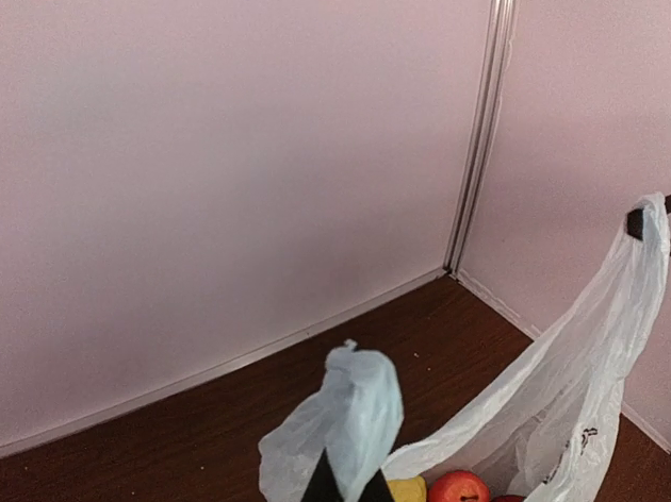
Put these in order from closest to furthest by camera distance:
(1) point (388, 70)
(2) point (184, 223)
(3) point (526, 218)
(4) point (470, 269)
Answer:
1. (2) point (184, 223)
2. (1) point (388, 70)
3. (3) point (526, 218)
4. (4) point (470, 269)

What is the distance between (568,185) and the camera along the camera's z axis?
52.3cm

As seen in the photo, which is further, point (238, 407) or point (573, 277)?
point (573, 277)

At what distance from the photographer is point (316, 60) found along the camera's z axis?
0.411 m

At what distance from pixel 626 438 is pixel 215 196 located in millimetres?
747

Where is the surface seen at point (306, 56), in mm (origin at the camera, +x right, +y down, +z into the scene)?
(-37, -242, 402)

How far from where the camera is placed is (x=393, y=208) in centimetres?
62.4

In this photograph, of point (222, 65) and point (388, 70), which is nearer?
point (222, 65)

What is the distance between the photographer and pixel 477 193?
705 millimetres

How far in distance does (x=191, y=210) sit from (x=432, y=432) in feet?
1.479

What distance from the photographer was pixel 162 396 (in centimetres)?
49.7

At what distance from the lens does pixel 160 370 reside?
1.628 feet

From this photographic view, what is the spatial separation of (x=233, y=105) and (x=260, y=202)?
137 millimetres

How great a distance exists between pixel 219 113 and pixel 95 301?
28.4 centimetres

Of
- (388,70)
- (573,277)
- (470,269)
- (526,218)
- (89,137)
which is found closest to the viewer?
(89,137)

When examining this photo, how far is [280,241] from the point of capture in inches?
20.51

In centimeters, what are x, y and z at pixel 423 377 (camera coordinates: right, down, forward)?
(14.3, 20.6, 54.9)

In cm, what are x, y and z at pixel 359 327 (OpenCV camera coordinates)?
(4.3, 13.8, 64.1)

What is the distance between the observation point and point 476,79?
579 mm

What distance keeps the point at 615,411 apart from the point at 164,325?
1.739 feet

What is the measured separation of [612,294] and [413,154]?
442mm

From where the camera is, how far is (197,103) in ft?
1.180

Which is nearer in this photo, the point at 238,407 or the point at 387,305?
the point at 238,407
